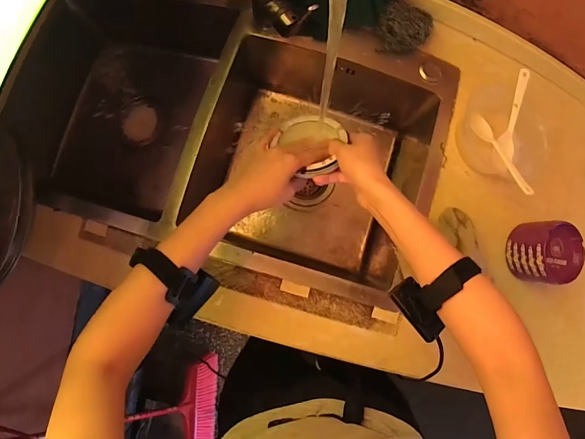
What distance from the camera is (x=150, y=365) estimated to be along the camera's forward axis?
54.65 inches

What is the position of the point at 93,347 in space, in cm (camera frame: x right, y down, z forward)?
(-16.8, 10.1, 27.1)

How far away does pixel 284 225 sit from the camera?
713 millimetres

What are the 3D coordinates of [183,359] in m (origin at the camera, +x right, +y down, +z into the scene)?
(-0.443, 0.548, 1.394)

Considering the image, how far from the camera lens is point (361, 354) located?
50.2 cm

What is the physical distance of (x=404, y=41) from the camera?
1.666 ft

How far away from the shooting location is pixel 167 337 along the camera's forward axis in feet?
4.55

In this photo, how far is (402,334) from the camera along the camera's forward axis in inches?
19.87

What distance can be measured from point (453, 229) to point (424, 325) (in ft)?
0.55

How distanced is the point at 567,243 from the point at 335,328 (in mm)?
373

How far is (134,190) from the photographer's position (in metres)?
0.69

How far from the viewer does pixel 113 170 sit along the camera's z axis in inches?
27.98

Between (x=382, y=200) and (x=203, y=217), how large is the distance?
17.8 centimetres

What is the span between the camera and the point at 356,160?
394mm

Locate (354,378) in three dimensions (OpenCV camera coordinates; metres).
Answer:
(0.080, 0.203, 0.451)
